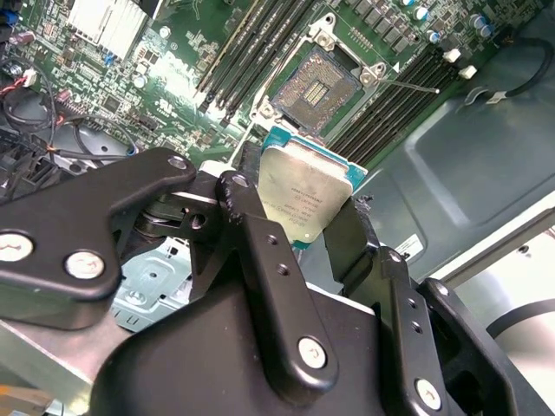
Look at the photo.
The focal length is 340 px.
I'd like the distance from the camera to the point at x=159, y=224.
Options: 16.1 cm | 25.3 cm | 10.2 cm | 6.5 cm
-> 10.2 cm
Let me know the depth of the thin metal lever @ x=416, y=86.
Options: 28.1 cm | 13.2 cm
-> 28.1 cm
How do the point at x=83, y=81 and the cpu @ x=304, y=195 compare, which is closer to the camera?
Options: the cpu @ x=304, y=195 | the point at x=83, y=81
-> the cpu @ x=304, y=195
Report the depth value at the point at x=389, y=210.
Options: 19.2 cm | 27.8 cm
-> 27.8 cm
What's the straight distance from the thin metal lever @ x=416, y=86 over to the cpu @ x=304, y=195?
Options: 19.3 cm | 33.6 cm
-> 19.3 cm
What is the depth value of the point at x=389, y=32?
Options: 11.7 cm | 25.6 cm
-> 25.6 cm
